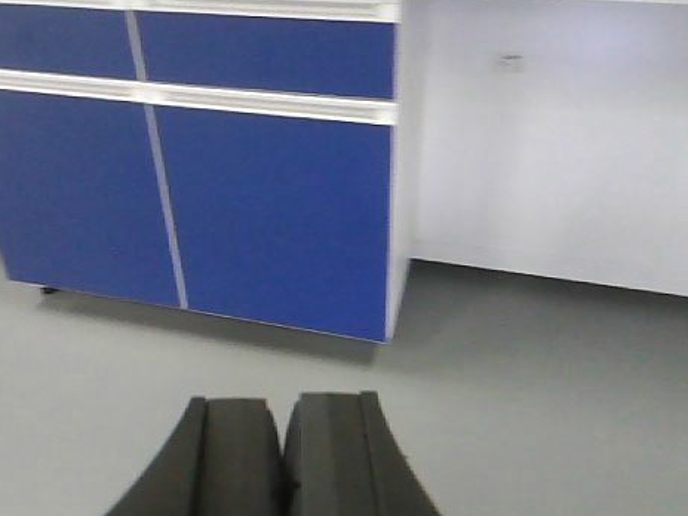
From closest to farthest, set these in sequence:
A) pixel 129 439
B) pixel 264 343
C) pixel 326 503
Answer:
pixel 326 503, pixel 129 439, pixel 264 343

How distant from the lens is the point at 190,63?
3.519 feet

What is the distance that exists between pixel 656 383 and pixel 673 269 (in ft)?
0.864

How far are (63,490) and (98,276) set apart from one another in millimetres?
420

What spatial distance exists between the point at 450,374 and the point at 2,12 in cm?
94.0

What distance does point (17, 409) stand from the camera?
4.088 feet

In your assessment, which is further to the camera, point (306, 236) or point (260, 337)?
point (260, 337)

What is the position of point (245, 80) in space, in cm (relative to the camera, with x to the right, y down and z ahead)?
(-14.5, -26.1, 107.3)

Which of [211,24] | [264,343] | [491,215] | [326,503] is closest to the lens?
[326,503]

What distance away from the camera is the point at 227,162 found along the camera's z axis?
1.162 metres

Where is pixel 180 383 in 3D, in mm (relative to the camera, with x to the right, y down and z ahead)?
(-291, 224, 1291)

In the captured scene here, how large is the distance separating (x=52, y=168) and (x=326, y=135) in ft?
1.640

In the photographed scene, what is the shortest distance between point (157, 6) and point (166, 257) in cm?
45.4

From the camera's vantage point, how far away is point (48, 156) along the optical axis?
4.022ft

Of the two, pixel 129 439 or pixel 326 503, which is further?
pixel 129 439

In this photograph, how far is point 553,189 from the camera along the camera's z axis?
1.403 meters

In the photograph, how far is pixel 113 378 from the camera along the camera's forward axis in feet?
4.265

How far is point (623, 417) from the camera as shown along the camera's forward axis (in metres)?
1.234

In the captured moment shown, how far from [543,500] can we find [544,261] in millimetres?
537

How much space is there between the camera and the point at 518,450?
1184 millimetres

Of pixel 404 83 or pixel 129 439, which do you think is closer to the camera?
pixel 404 83

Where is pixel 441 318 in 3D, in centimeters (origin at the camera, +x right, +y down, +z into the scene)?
(18.6, 11.6, 143.9)

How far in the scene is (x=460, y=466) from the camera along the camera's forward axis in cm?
116.2
